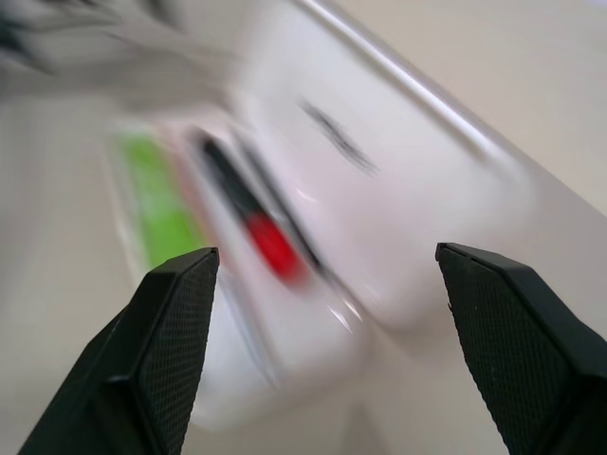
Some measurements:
(1) How far off is pixel x=269, y=253 from whoever took this picture (cm)? Reply in plain English.
Solution: 21.0 centimeters, roughly.
(2) What's the range from the camera to pixel x=306, y=268 (cm)? Reply in plain English.
Solution: 21.0 centimeters or so.
(3) Which sits closer to the camera, pixel x=285, y=99 or pixel x=254, y=269, in this frame? Reply in plain English.
Solution: The closer one is pixel x=254, y=269.
(4) What's the distance to pixel x=308, y=314 from the camera position (cm)? Reply in plain English.
Solution: 19.2 centimeters, roughly.
